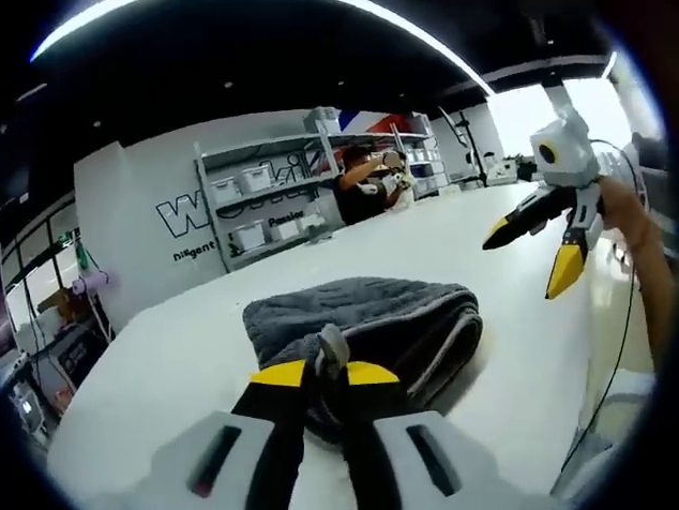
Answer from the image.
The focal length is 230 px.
Which one's nearer, pixel (x=153, y=169) or pixel (x=486, y=260)?
Should be pixel (x=486, y=260).

Which is nearest the camera out of pixel (x=224, y=144) and pixel (x=254, y=333)?
Pixel (x=254, y=333) is closest.

distance from camera to pixel (x=223, y=176)? I need it in millimetres.
It's about 2444 millimeters away.

Which has the lower depth value, pixel (x=500, y=276) or pixel (x=373, y=228)?
It's pixel (x=500, y=276).

